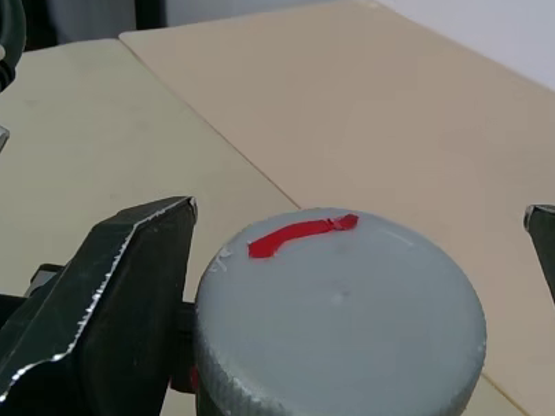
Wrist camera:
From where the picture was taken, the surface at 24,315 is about 64 mm away.
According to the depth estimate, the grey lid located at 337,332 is 74 mm from the camera.
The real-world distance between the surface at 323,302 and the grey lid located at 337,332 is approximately 5 mm.
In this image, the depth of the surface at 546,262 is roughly 91 mm.
